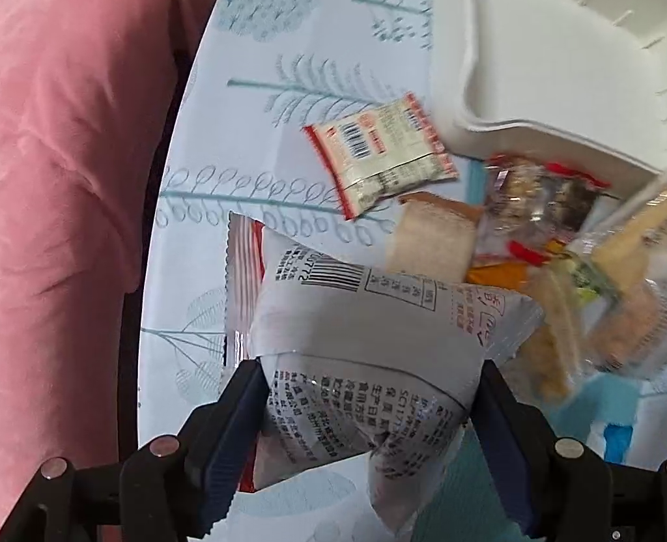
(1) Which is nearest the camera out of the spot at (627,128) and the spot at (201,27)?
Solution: The spot at (627,128) is in front.
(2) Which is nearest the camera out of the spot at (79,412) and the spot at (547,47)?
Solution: The spot at (547,47) is in front.
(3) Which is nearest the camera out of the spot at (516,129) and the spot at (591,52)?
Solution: The spot at (516,129) is in front.
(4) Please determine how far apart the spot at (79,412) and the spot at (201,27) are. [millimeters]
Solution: About 568mm, straight-line.
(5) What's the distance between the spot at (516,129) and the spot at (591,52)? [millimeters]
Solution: roughly 245mm
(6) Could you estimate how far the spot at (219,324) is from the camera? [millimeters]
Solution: Roughly 250mm from the viewpoint.
